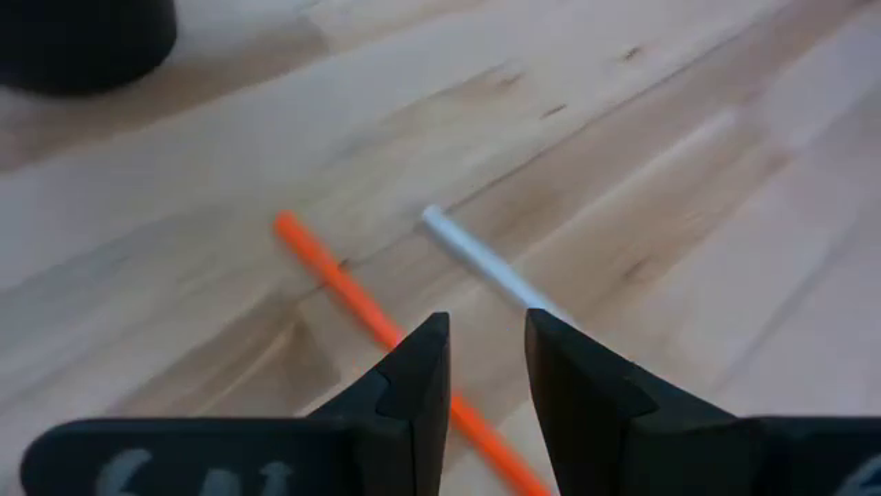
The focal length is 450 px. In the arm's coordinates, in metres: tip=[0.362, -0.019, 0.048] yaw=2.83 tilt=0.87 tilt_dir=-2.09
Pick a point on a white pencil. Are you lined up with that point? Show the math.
White pencil: pixel (463, 243)
Spot straight below the gripper: (436, 379)
Offset right in the picture ~ 0.010 m
Offset up in the picture ~ 0.055 m
Picture right, in the arm's axes = (cos(yaw), sin(yaw)) = (cos(2.83), sin(2.83)) = (-0.952, 0.307)
Picture up, in the arm's axes = (-sin(yaw), cos(yaw)) = (-0.307, -0.952)
Move = offset right * picture right + offset up * picture up = 0.010 * (-0.952, 0.307) + 0.055 * (-0.307, -0.952) = (-0.026, -0.049) m
New position = tip + move = (0.362, -0.019) + (-0.026, -0.049) = (0.336, -0.068) m
Length of the move = sqrt((-0.026)**2 + (-0.049)**2) = 0.055 m
Lined up (within 0.02 m)? 0.055 >= 0.02, so no
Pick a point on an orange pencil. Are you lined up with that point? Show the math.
Orange pencil: pixel (292, 232)
Spot straight below the gripper: (436, 379)
Offset right in the picture ~ -0.058 m
Offset up in the picture ~ 0.053 m
Picture right, in the arm's axes = (cos(yaw), sin(yaw)) = (cos(2.83), sin(2.83)) = (-0.952, 0.307)
Picture up, in the arm's axes = (-sin(yaw), cos(yaw)) = (-0.307, -0.952)
Move = offset right * picture right + offset up * picture up = -0.058 * (-0.952, 0.307) + 0.053 * (-0.307, -0.952) = (0.039, -0.068) m
New position = tip + move = (0.362, -0.019) + (0.039, -0.068) = (0.401, -0.087) m
Length of the move = sqrt(0.039**2 + (-0.068)**2) = 0.078 m
Lined up (within 0.02 m)? 0.078 >= 0.02, so no
